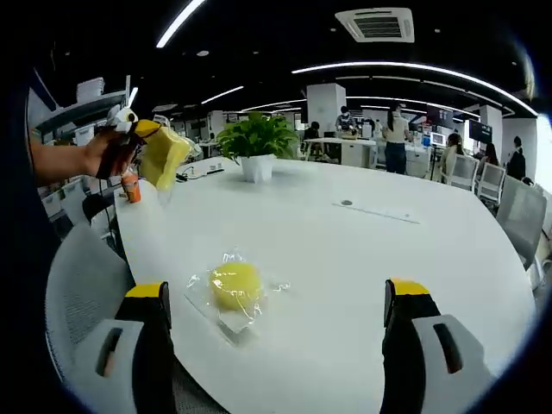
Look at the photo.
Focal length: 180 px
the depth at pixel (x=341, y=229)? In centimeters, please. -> about 43.3 cm
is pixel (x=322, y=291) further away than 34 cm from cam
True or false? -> false
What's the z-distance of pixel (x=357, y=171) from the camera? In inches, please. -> about 37.6 in
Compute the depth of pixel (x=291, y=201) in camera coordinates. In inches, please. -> about 24.2 in
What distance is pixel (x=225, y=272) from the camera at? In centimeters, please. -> about 26.9 cm
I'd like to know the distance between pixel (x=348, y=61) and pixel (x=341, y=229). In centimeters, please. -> about 416.2 cm
